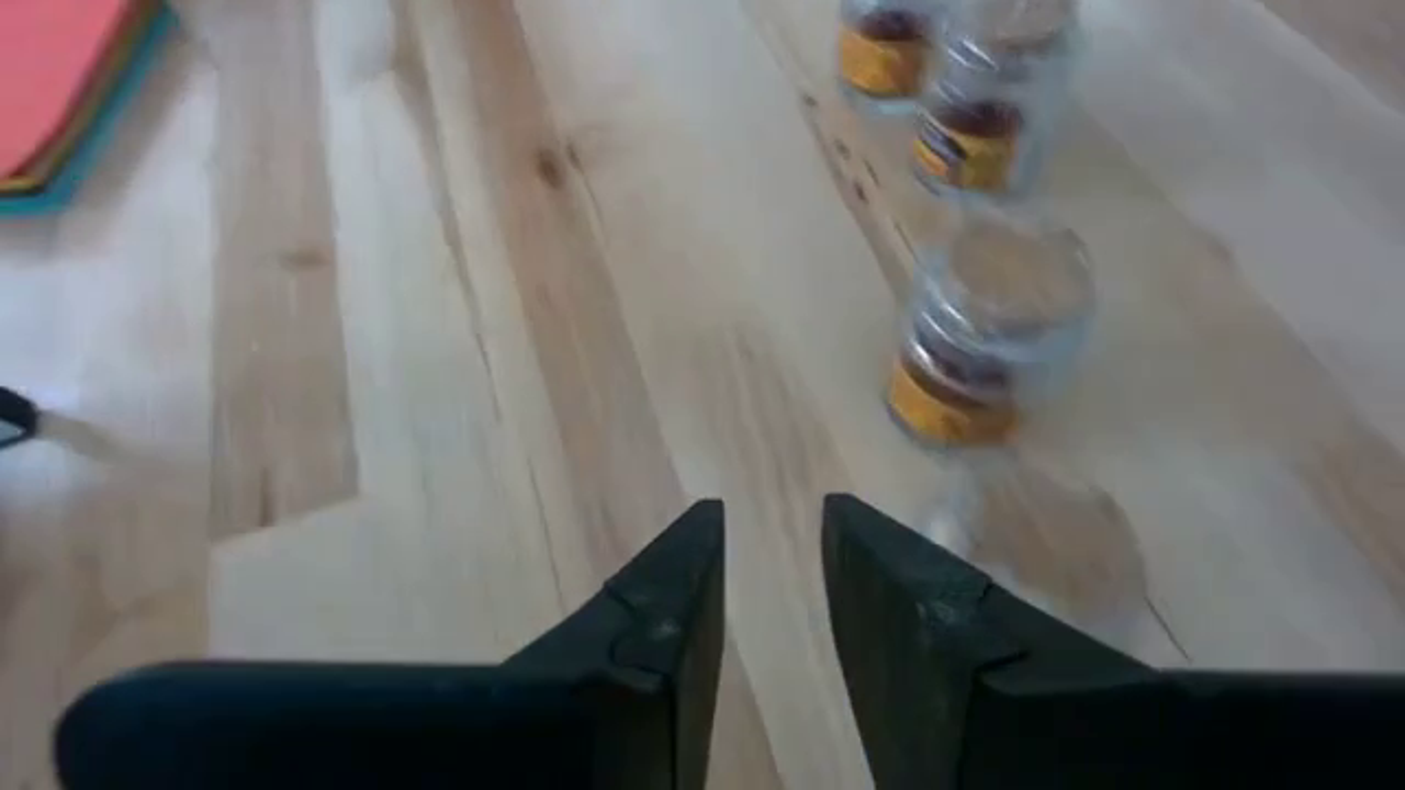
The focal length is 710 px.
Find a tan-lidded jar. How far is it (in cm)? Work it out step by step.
Location: (1002, 288)
Edge pixels: (909, 312), (1077, 353)
Apparent size = √((1077 - 909)² + (353 - 312)²) = 173 px
Physical size ≈ 3.6 cm
Depth = focal length · physical size / apparent size = 710 · 3.6 / 173 = 14.8 cm
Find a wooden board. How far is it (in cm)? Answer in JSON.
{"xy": [402, 371], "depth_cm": 22.2}
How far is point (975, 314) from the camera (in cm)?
14.7
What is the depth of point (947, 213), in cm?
23.2
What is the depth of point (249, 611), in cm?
18.9
